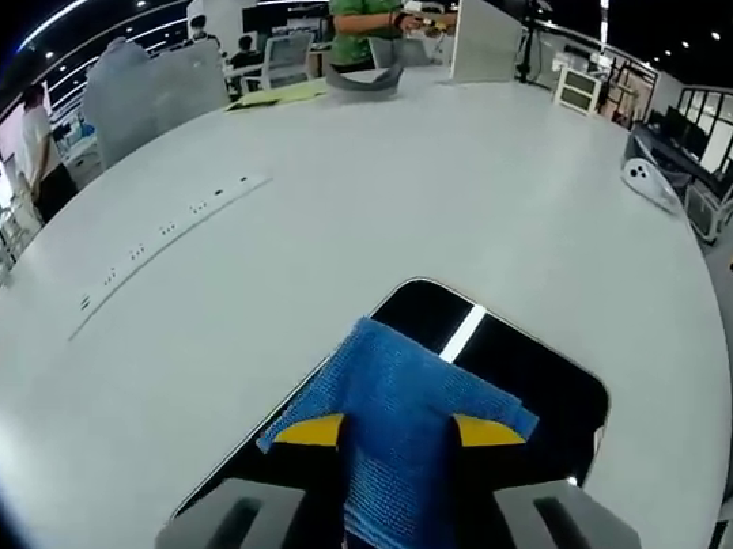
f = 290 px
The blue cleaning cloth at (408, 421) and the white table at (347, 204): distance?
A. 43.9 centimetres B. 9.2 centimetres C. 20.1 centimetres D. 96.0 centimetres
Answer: C. 20.1 centimetres
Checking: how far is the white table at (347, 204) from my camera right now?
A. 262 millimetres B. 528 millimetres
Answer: A. 262 millimetres
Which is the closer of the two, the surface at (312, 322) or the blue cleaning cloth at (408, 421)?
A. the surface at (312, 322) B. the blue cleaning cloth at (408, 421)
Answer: B. the blue cleaning cloth at (408, 421)
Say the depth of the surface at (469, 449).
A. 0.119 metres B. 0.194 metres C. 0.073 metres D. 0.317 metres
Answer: C. 0.073 metres
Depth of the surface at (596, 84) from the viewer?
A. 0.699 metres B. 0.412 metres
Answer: A. 0.699 metres
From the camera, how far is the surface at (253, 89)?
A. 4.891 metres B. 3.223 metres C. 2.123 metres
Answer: C. 2.123 metres
